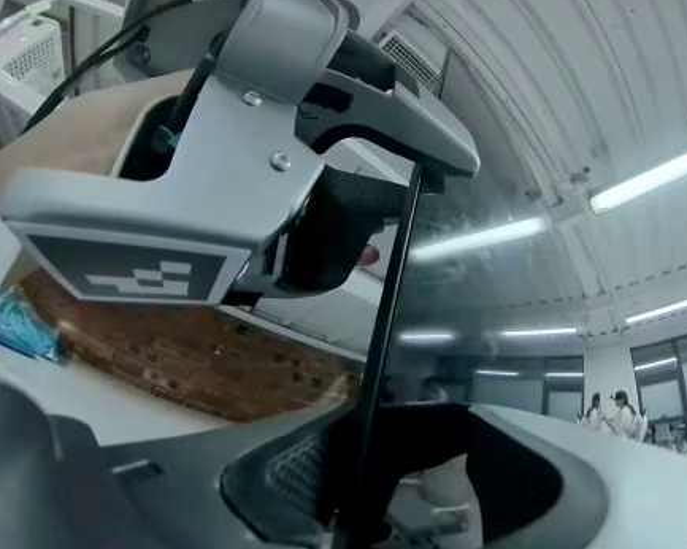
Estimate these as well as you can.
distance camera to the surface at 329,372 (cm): 109
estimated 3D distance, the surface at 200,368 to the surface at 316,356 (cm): 49
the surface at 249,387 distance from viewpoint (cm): 92
